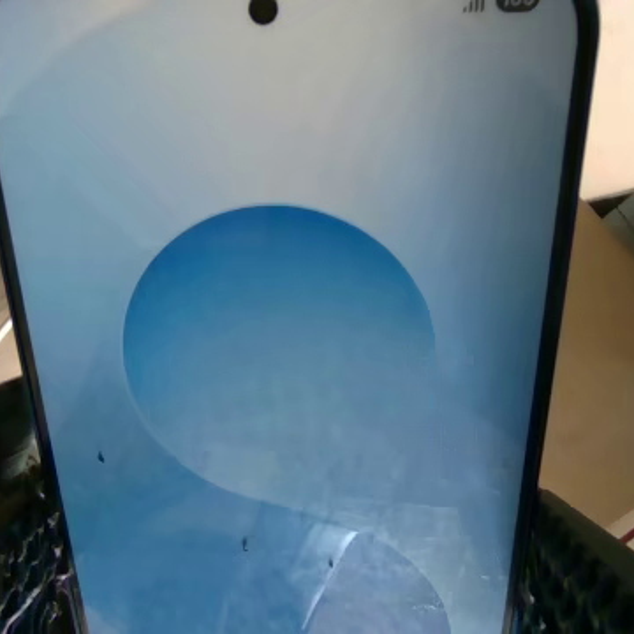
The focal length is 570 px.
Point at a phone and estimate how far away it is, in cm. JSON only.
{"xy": [280, 353], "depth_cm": 7.8}
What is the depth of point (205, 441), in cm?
8.3
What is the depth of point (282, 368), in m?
0.079
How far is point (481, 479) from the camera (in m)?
0.083
